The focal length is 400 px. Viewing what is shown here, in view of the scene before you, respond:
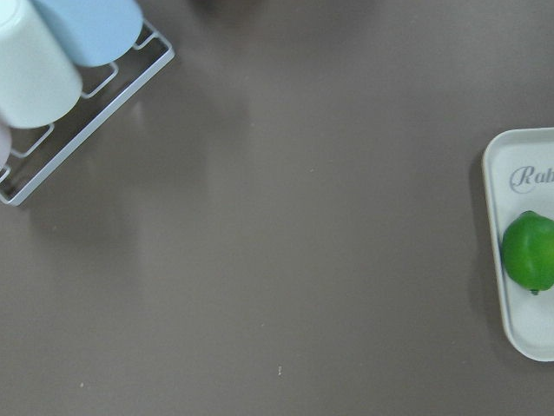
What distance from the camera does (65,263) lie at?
1.319 ft

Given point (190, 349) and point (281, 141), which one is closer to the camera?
point (190, 349)

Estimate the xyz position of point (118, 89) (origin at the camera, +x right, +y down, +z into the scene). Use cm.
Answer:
(-16.9, -12.7, 43.1)

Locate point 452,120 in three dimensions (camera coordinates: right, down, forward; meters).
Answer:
(0.182, -0.091, 0.417)

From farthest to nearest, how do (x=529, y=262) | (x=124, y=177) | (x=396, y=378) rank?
(x=124, y=177) → (x=396, y=378) → (x=529, y=262)

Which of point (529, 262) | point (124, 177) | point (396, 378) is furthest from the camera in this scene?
point (124, 177)

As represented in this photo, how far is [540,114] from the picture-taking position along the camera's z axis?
0.416 meters

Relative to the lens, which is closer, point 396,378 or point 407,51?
point 396,378

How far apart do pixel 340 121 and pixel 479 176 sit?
151mm

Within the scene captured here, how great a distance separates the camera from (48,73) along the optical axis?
0.315 metres

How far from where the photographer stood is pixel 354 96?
42.4 cm

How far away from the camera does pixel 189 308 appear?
39.1 cm

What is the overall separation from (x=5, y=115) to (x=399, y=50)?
0.378m

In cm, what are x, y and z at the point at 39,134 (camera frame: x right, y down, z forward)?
(-24.9, -7.7, 42.3)

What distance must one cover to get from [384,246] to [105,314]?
28.0 centimetres

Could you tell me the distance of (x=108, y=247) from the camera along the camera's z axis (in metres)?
0.404

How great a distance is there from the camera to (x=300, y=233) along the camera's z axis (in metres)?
0.401

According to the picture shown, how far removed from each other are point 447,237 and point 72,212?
377 millimetres

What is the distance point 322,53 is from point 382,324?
0.937 feet

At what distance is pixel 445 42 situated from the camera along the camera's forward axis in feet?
1.418

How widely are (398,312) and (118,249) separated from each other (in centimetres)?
28.1

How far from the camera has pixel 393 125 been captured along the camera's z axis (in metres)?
0.418

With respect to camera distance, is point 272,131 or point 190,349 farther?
point 272,131
